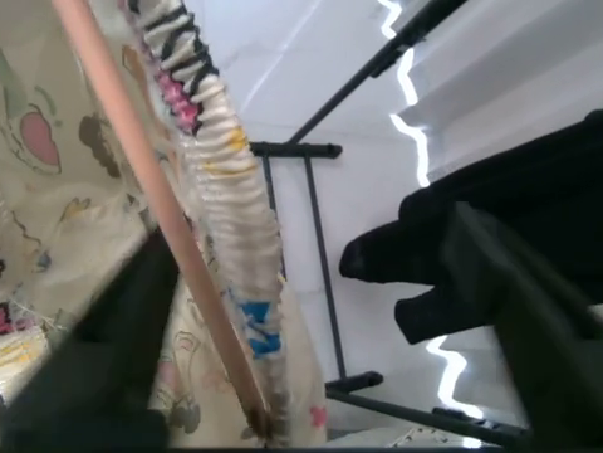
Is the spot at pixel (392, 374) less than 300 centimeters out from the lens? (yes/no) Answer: Yes.
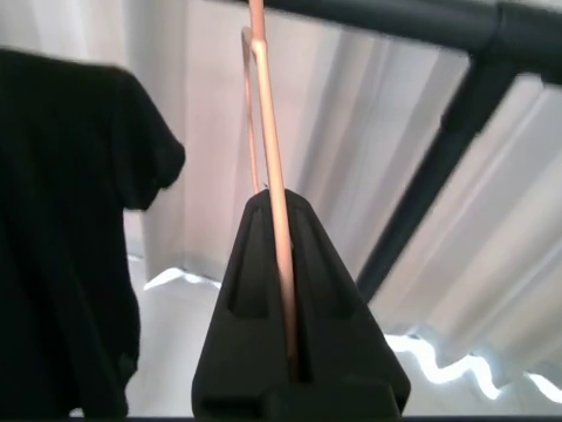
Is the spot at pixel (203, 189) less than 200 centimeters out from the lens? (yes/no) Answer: Yes.
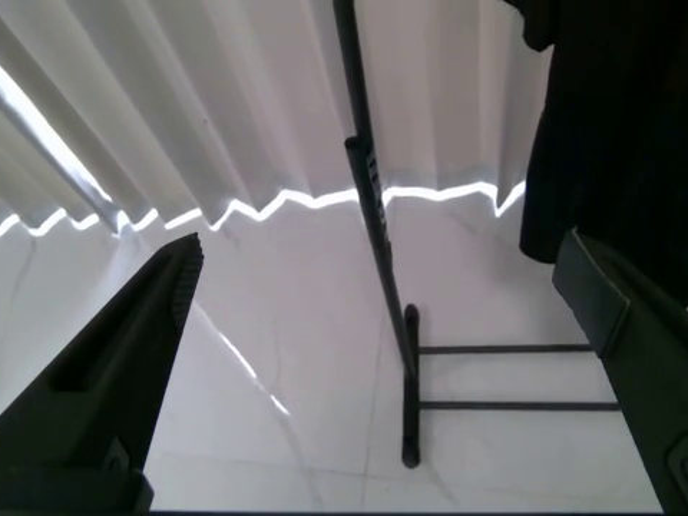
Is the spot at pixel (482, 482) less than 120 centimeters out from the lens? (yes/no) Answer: Yes.
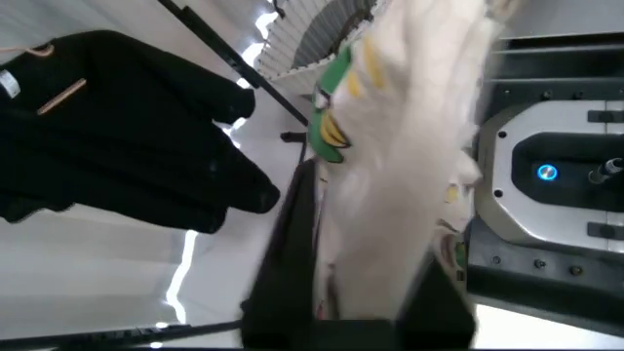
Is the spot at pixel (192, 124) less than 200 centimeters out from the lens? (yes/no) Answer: Yes.
